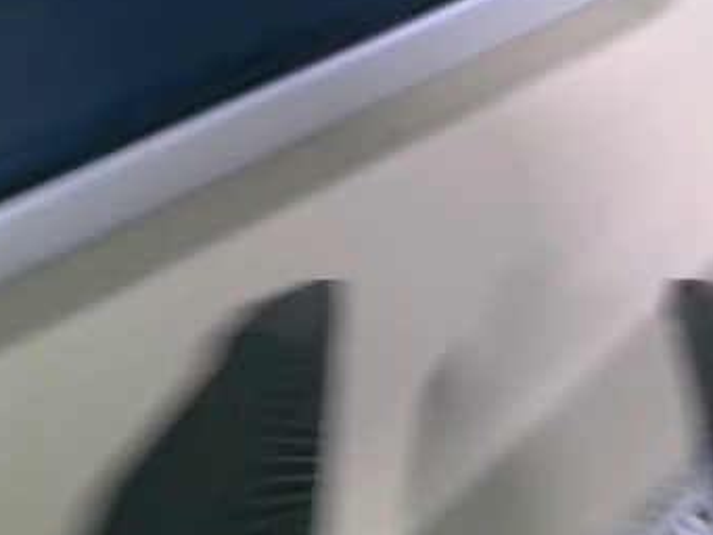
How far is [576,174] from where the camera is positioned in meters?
0.15

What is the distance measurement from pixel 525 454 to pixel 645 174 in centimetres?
5.9

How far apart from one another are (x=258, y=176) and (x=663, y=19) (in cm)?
9.2

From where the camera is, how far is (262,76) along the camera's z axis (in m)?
0.13

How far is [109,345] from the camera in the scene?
132 mm

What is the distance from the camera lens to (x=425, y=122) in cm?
15.1

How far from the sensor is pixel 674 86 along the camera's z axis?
0.16 metres

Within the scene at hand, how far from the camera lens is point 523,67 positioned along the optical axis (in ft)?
0.52

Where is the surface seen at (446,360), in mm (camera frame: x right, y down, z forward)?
(15, 15, 138)

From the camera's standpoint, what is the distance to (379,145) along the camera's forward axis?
0.488 ft

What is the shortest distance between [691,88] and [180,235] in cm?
10.4

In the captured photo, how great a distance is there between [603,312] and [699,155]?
0.04 m

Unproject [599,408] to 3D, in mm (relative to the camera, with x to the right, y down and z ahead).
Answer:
(41, 24, 137)

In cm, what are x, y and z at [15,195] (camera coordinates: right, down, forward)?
(-4.9, -1.0, 12.3)

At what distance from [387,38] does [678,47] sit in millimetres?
67

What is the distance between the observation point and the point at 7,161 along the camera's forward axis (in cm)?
12.1

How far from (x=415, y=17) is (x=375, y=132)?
0.02 m

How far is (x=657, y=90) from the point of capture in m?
0.16
